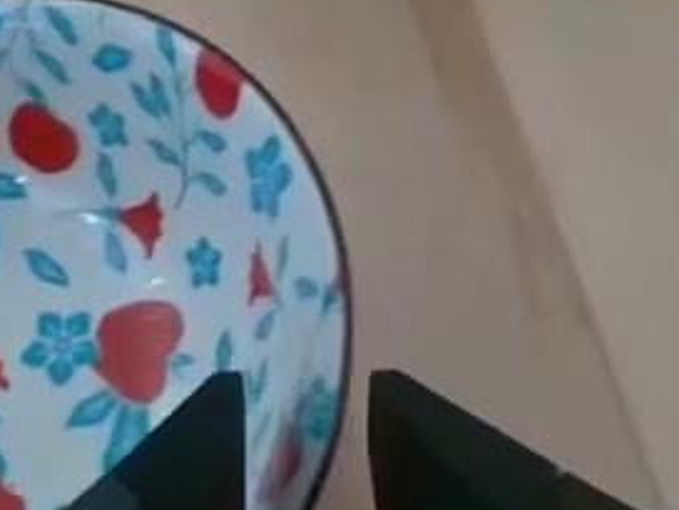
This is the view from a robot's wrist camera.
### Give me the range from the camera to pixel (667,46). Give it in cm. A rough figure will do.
19 cm

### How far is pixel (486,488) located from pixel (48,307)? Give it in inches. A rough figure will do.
4 in

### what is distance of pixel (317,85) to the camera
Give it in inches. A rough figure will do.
7 in

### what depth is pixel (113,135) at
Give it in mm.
139 mm

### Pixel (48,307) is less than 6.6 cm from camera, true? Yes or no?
no

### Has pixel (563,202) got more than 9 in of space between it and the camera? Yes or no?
no

